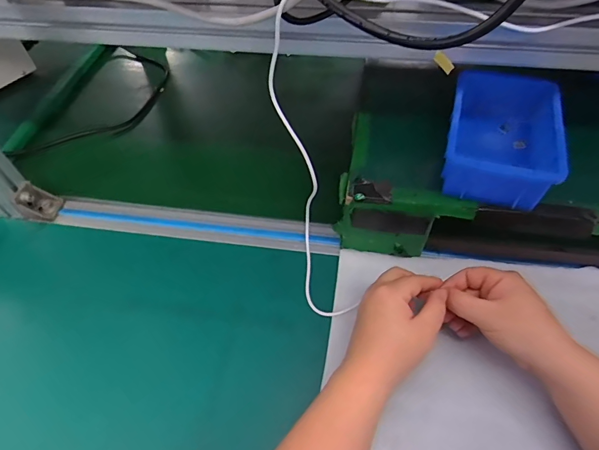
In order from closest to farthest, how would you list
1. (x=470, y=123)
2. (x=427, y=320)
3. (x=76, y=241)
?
(x=427, y=320), (x=470, y=123), (x=76, y=241)

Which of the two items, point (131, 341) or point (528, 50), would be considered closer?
point (528, 50)

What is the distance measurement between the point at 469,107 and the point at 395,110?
8.2 cm

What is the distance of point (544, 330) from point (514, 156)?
7.51 inches

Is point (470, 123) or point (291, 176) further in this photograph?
point (291, 176)

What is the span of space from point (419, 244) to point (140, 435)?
1.163 ft

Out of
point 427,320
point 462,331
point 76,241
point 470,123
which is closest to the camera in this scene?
point 427,320

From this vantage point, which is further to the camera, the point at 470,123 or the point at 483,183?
the point at 470,123

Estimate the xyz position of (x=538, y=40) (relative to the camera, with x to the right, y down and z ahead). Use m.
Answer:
(0.229, -0.176, 0.386)

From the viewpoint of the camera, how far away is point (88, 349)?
455 millimetres

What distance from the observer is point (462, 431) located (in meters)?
0.37

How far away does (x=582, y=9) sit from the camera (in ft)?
1.28

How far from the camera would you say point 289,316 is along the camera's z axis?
1.476 feet

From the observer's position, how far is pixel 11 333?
45.3 cm

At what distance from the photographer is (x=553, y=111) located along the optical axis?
1.282ft

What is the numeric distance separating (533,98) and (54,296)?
577mm

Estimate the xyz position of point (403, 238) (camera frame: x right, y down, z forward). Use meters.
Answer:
(0.116, 0.015, 0.448)

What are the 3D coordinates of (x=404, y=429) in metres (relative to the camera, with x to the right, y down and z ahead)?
(0.097, 0.189, 0.373)

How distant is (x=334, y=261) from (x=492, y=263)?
7.17 inches

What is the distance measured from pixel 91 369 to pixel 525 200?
476 millimetres

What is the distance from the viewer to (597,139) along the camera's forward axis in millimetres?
504

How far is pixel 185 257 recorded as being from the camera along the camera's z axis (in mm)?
504

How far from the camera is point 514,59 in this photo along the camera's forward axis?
1.328ft
